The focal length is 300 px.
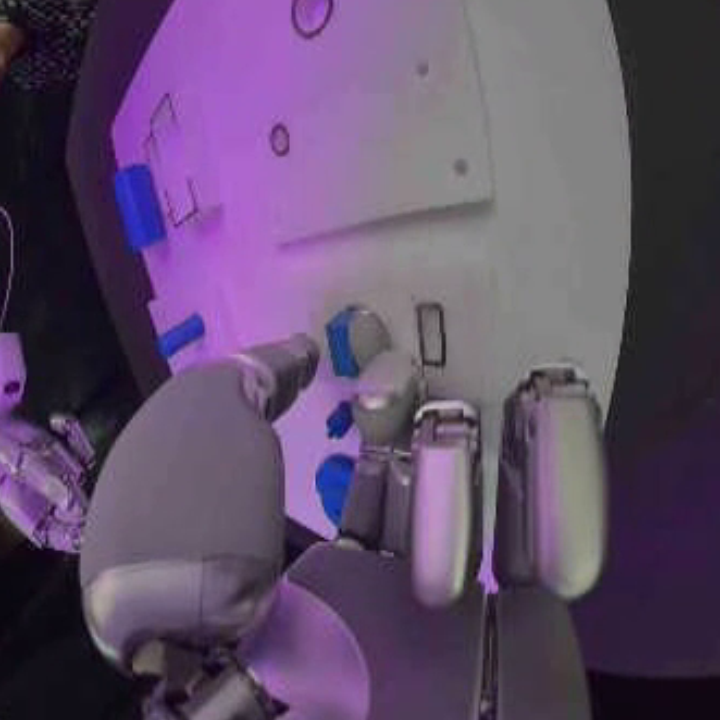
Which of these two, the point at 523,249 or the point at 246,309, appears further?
the point at 246,309

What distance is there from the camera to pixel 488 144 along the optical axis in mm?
90

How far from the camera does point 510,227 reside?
99 mm

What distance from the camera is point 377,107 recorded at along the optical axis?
0.324 feet

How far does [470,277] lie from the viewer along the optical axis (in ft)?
0.365

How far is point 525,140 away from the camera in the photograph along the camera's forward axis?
84 millimetres

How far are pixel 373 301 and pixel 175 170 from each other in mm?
152

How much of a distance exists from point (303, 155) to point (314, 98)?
0.072 feet

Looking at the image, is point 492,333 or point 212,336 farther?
point 212,336

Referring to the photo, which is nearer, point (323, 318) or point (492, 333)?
point (492, 333)

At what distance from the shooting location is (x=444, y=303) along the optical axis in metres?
0.120

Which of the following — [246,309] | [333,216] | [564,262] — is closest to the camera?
[564,262]

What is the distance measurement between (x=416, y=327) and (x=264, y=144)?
0.346 ft

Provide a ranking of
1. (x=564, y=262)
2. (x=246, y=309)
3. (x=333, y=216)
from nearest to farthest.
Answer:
(x=564, y=262) → (x=333, y=216) → (x=246, y=309)

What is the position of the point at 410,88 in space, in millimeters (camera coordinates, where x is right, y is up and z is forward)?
(20, 80, 91)

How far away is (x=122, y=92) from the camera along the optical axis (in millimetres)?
185

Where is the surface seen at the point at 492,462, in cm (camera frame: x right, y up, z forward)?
(6.9, -4.1, 14.0)

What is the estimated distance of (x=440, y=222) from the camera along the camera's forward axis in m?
0.111

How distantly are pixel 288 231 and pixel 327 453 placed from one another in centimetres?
13.3

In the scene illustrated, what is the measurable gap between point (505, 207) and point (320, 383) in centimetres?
13.4

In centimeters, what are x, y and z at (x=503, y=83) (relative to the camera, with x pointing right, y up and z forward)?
(5.2, 7.7, 7.9)

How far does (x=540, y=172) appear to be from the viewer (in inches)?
3.38

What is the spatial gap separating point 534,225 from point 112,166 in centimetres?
42.1
